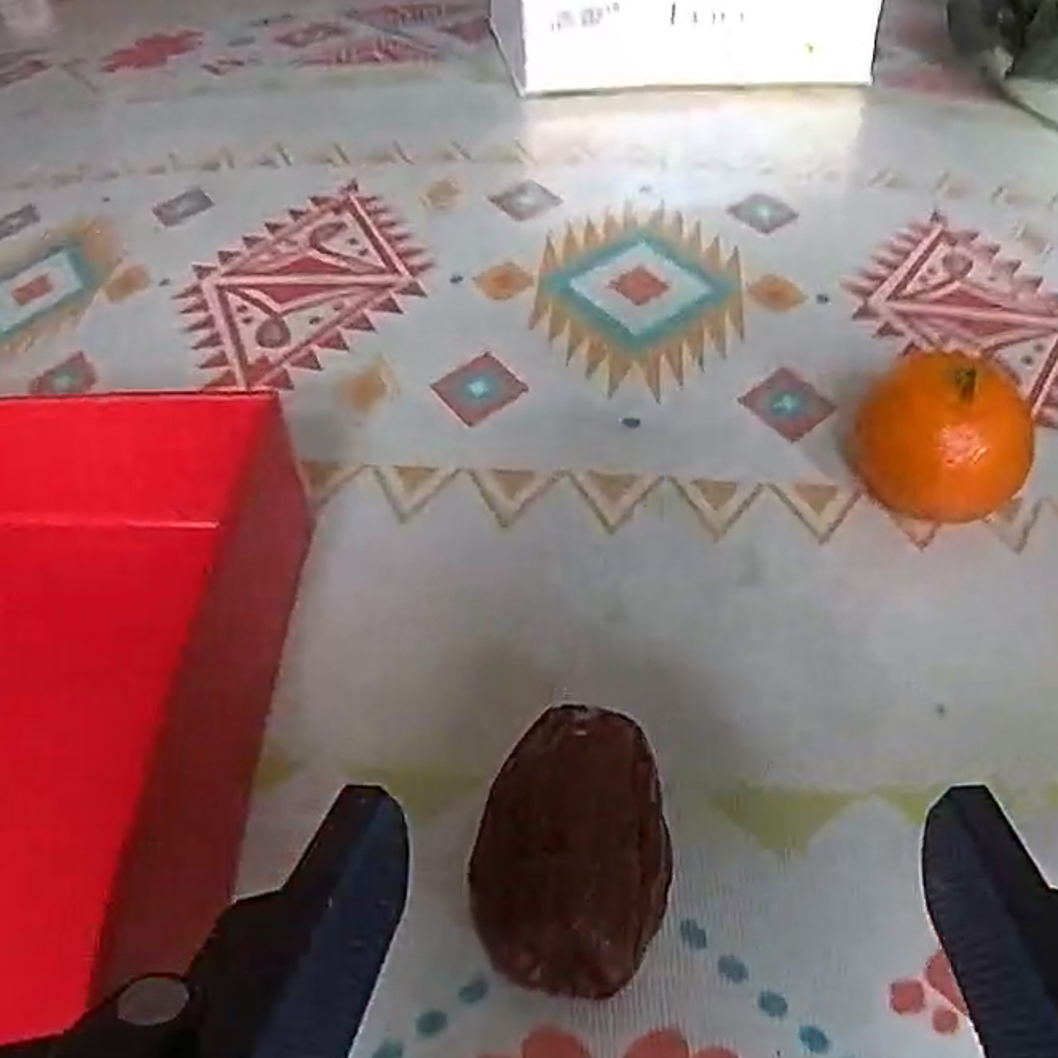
Operator: gripper aperture needed for the orange near 940,430 in mm? Answer in JSON.
Robot: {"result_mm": 36}
Operator: How wide does the hand have to open to take the dark brown fruit near 568,876 in mm? Answer in JSON.
Robot: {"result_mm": 27}
Operator: Which one is deeper in the image, the orange near 940,430 or the dark brown fruit near 568,876? Answer in JSON.
Robot: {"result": "orange"}
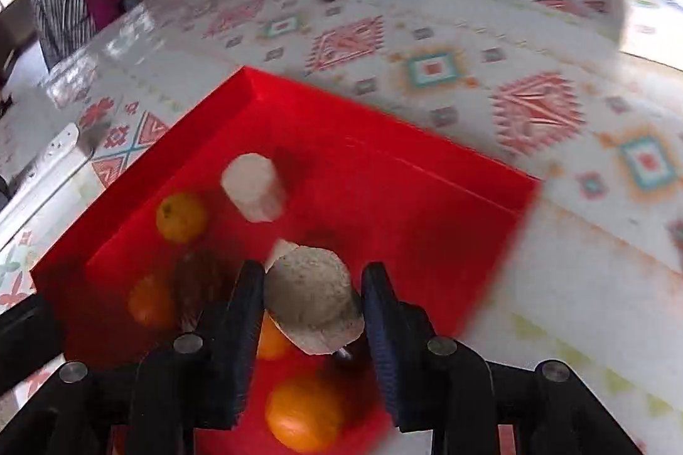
Operator: gripper aperture needed for the pale peeled fruit near 250,181 in mm? Answer in JSON.
Robot: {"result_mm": 31}
